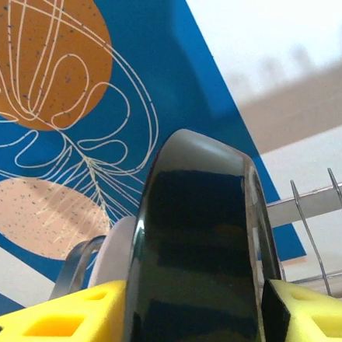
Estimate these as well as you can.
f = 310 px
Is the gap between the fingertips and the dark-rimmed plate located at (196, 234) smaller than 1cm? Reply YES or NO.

NO

